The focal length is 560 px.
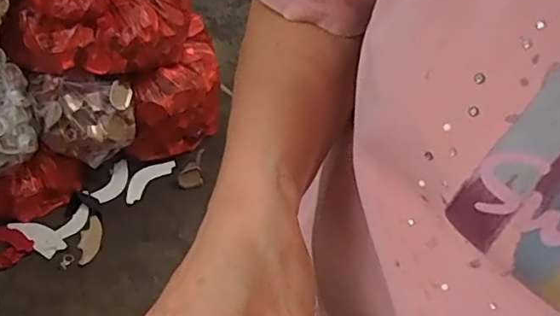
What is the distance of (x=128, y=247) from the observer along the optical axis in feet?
3.483

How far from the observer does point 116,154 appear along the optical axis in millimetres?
1099

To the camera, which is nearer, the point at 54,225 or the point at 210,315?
the point at 210,315

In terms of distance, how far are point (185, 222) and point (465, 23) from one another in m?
0.976

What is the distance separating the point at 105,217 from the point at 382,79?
94.2cm

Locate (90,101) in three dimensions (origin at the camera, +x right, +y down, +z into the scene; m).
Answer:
(-0.357, -0.107, 1.007)

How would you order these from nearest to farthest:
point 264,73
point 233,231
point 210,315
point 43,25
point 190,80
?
point 210,315 < point 233,231 < point 264,73 < point 43,25 < point 190,80

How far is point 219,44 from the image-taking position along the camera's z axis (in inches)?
56.43

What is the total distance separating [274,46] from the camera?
298 mm

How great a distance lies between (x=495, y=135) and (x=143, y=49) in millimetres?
918

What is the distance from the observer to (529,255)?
0.690ft

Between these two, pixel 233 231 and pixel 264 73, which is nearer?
pixel 233 231

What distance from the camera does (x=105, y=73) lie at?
1.010m

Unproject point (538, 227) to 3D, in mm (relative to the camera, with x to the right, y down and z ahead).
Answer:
(87, 24, 207)

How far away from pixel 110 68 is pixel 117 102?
65 millimetres

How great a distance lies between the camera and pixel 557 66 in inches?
7.63

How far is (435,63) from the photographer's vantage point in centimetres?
21.4

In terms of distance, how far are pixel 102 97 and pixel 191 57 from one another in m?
0.227

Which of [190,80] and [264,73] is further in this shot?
[190,80]

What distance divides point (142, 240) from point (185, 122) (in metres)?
0.260

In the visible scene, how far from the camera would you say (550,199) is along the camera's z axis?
0.204 m

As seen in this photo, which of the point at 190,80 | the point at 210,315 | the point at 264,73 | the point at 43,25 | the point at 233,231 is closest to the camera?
the point at 210,315

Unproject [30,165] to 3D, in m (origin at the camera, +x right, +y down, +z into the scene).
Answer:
(-0.488, 0.013, 1.025)
